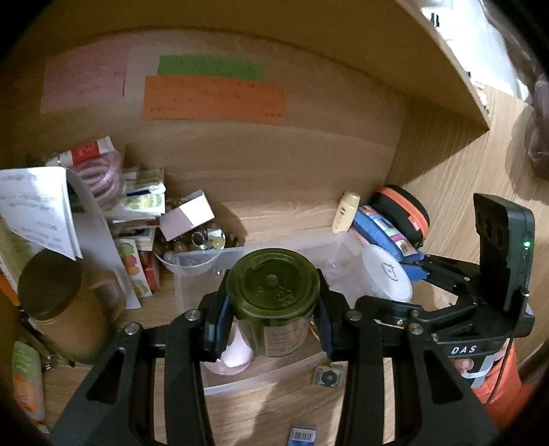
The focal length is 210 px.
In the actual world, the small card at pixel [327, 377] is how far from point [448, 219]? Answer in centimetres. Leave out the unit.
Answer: 38.3
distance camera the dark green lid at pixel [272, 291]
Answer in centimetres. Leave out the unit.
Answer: 8.8
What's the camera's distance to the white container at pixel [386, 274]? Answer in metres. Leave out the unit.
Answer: 0.154
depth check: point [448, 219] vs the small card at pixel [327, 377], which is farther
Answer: point [448, 219]
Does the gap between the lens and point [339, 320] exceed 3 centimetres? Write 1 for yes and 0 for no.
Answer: 1
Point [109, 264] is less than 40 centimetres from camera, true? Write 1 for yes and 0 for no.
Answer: 1
